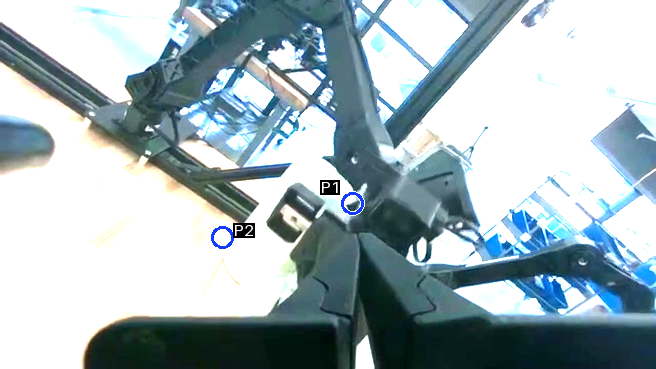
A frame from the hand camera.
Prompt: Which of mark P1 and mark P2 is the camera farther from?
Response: mark P2

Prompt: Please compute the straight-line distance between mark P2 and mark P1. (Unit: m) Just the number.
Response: 0.25

